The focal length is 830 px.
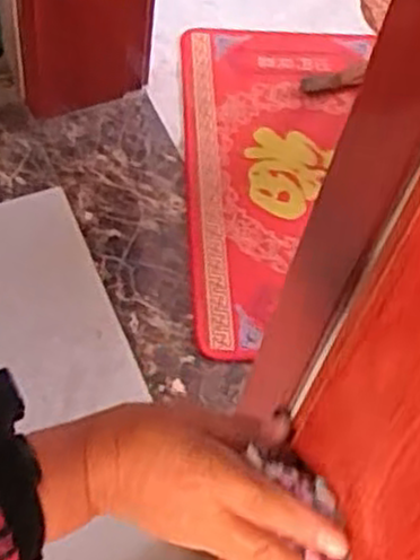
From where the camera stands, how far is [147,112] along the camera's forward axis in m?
1.50

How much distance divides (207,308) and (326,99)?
0.48 metres

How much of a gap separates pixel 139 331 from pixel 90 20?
0.61 m

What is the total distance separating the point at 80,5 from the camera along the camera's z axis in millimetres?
1498

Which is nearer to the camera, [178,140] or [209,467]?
[209,467]

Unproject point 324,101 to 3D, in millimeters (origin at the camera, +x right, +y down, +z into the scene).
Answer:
(214, -337, 1539)

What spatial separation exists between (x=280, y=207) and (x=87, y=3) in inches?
20.86

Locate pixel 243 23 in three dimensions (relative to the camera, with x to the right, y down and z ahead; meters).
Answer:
(0.067, -0.511, 1.601)

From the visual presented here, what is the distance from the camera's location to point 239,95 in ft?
5.06

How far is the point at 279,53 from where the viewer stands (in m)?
1.58

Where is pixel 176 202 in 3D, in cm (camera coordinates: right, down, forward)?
(-5.8, -13.6, 143.2)

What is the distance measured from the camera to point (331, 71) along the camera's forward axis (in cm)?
156.7

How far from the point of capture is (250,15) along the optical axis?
5.268 ft

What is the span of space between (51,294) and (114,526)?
1.290 feet

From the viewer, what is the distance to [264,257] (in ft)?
4.61

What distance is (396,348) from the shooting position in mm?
313

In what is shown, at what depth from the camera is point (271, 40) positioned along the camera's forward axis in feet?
5.22

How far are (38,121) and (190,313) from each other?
0.46 meters

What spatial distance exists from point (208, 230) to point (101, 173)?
0.21 meters

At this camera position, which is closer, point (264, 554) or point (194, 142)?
point (264, 554)

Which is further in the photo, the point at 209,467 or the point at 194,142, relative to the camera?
the point at 194,142
